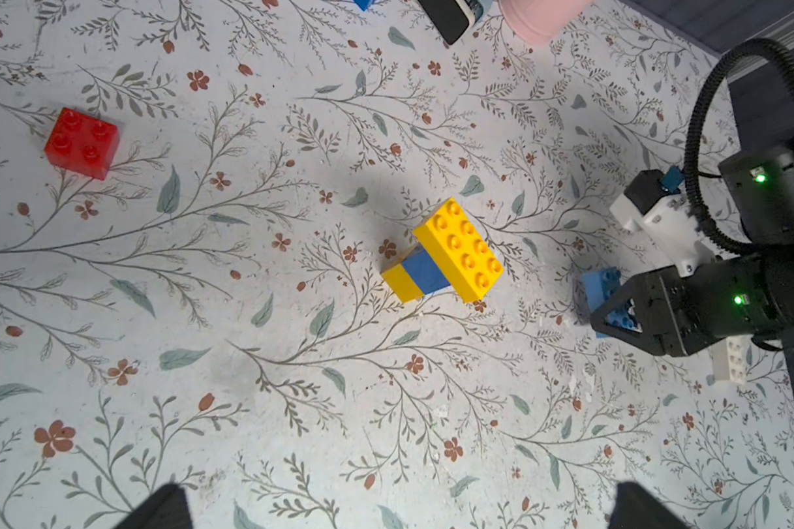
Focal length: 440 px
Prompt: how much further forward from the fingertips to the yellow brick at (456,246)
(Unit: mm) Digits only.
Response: 207

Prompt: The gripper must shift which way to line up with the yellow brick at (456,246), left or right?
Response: right

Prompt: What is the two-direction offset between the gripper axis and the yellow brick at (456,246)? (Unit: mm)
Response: 41 right, 41 down

